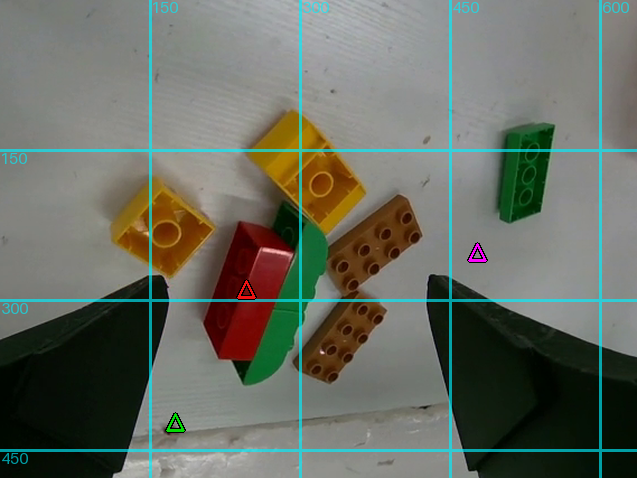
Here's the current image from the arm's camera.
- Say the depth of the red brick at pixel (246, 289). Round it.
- approx. 21 centimeters
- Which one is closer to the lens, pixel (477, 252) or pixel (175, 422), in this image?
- pixel (175, 422)
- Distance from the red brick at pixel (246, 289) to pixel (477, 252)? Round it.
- approx. 19 centimeters
